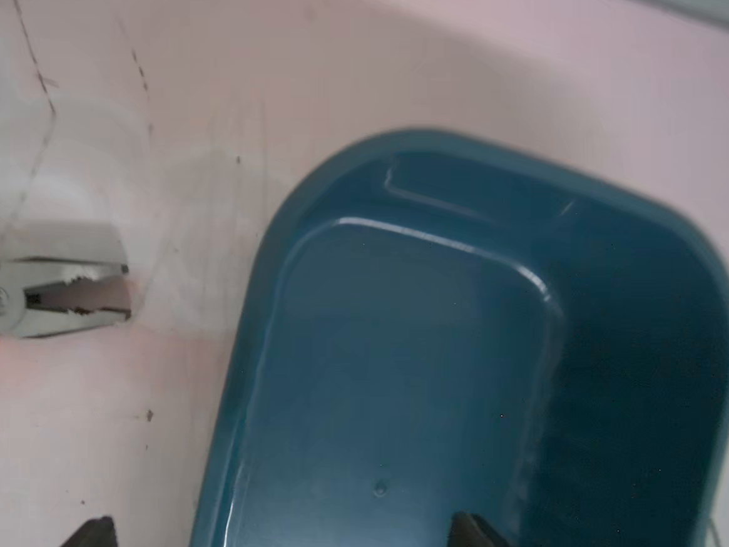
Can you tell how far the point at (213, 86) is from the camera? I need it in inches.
about 6.5 inches
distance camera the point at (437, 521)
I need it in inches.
about 7.8 inches
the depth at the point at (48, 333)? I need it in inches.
about 5.1 inches
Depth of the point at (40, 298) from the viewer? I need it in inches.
about 5.4 inches
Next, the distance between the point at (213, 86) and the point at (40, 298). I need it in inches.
about 4.0 inches
